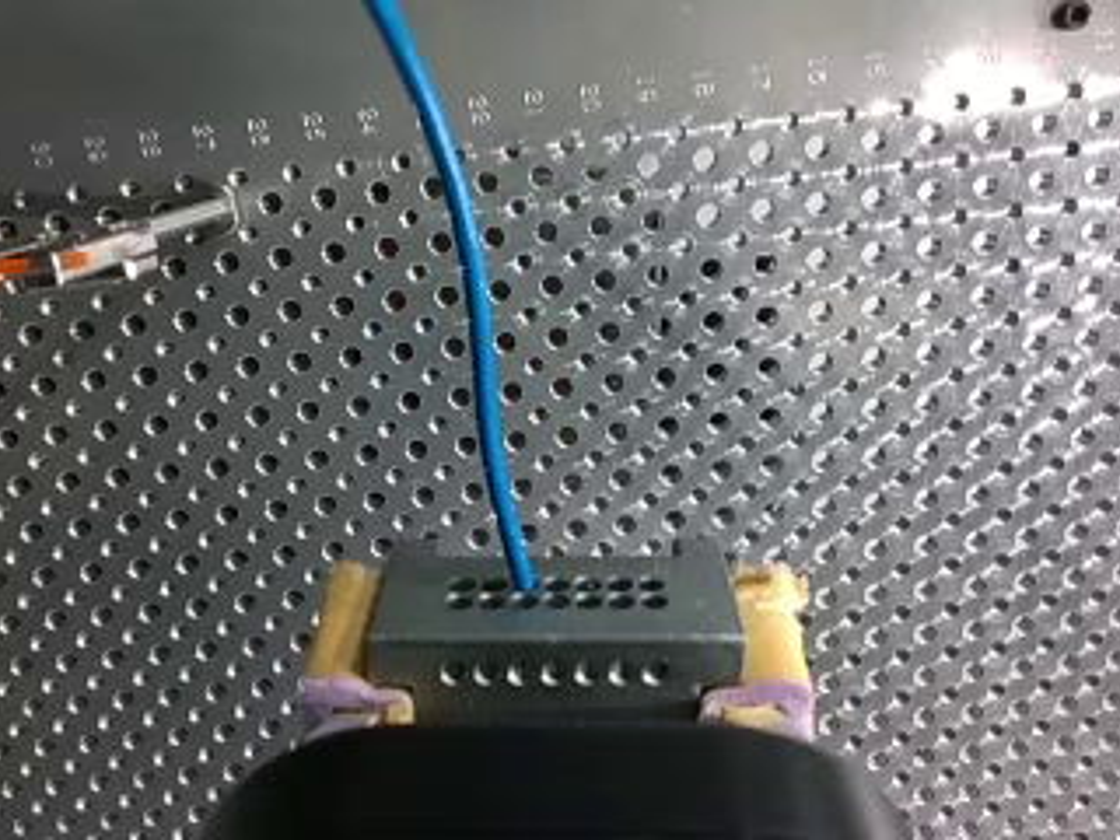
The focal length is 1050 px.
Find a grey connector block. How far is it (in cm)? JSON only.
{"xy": [607, 645], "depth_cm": 11.0}
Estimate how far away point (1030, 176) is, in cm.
38.3
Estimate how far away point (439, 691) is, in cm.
11.4
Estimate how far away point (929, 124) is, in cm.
37.8
